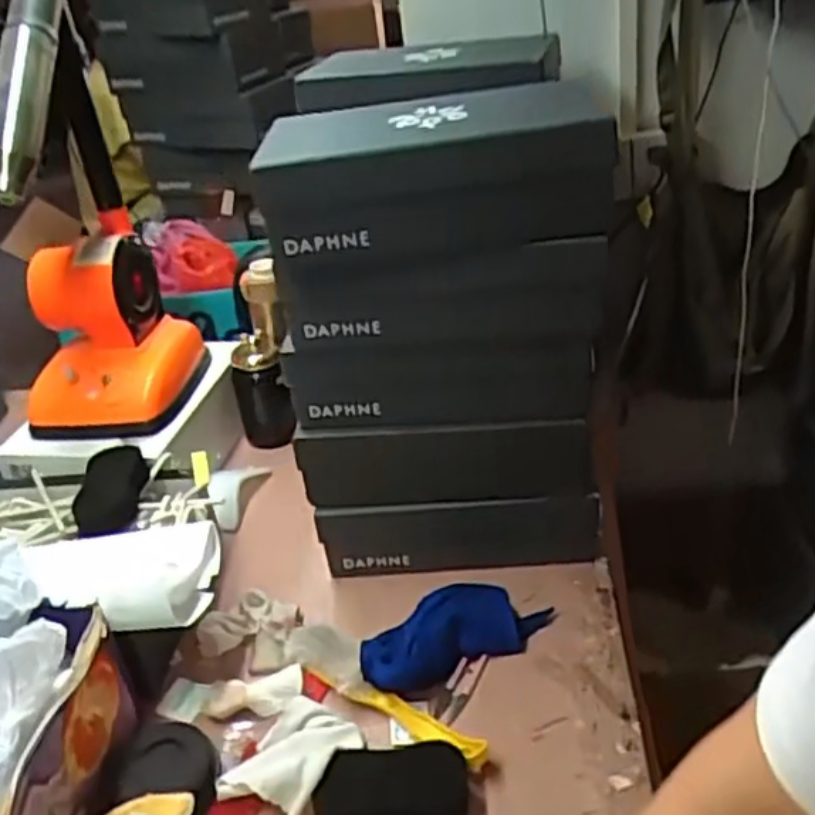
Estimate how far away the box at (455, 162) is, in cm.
80.9
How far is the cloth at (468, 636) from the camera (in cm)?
85.0
